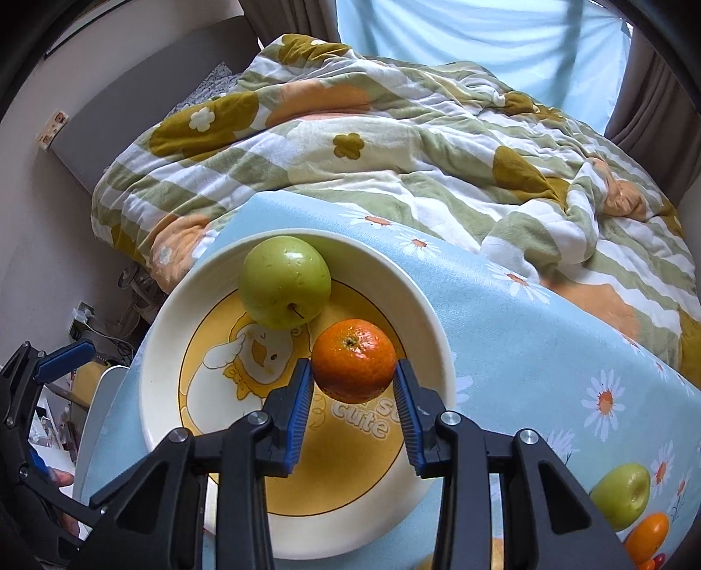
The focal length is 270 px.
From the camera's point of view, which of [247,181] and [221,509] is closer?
[221,509]

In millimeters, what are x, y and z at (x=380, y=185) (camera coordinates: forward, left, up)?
(459, -54, 209)

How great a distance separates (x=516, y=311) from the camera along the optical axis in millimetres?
163

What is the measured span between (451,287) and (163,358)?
0.694 ft

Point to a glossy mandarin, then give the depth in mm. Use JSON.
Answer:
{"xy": [352, 366], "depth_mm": 102}

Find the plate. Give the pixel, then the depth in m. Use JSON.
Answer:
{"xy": [432, 316], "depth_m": 0.133}

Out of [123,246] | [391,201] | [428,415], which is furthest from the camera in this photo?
[123,246]

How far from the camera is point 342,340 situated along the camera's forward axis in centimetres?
10.9

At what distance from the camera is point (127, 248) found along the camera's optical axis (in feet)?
1.989

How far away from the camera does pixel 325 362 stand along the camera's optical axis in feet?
0.354

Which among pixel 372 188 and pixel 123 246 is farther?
pixel 123 246

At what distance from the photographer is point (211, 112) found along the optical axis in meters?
0.518

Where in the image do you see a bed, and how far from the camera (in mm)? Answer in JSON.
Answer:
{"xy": [394, 145], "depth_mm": 471}

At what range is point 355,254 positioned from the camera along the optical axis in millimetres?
158

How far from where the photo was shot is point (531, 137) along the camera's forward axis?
1.676ft

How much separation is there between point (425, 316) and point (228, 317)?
5.33 inches

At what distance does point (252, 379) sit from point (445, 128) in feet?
1.983

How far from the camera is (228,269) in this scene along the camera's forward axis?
177mm

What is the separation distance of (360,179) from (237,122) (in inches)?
15.57

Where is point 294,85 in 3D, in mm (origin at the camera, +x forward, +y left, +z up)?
(511, 143, 541)
